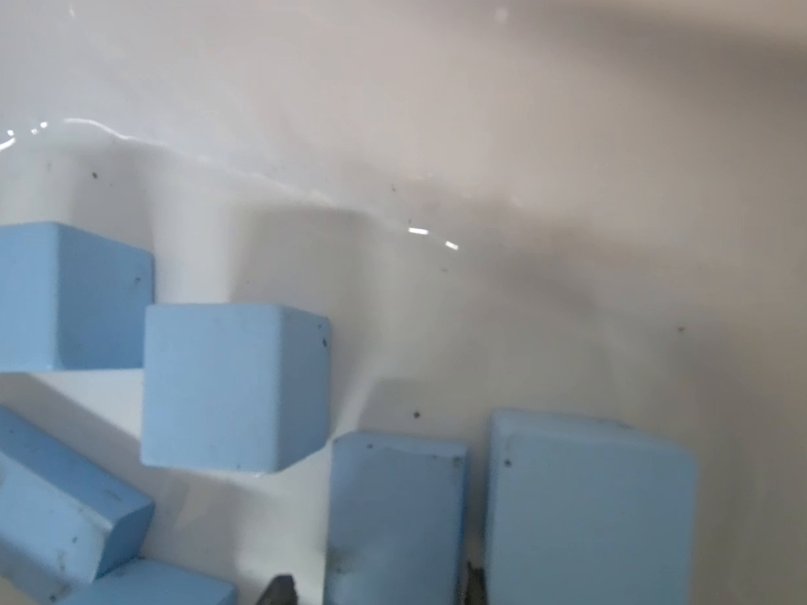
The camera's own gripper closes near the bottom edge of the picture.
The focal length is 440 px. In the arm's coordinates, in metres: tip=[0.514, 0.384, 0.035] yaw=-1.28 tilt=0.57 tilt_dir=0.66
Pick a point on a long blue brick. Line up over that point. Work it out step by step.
Long blue brick: pixel (391, 535)
Spot straight below the gripper: (384, 597)
Offset right in the picture ≈ 0.002 m
Offset up in the picture ≈ 0.013 m
Picture right, in the arm's axes = (cos(yaw), sin(yaw)) = (cos(-1.28), sin(-1.28)) = (0.287, -0.958)
Picture up, in the arm's axes = (-sin(yaw), cos(yaw)) = (0.958, 0.287)
Move = offset right × picture right + offset up × picture up = 0.002 × (0.287, -0.958) + 0.013 × (0.958, 0.287) = (0.013, 0.002) m
Target = tip + move = (0.514, 0.384) + (0.013, 0.002) = (0.527, 0.386) m
Distance to move = √(0.013² + 0.002²) = 0.013 m
Lined up before the move (within 0.02 m)? 0.013 < 0.02, so yes
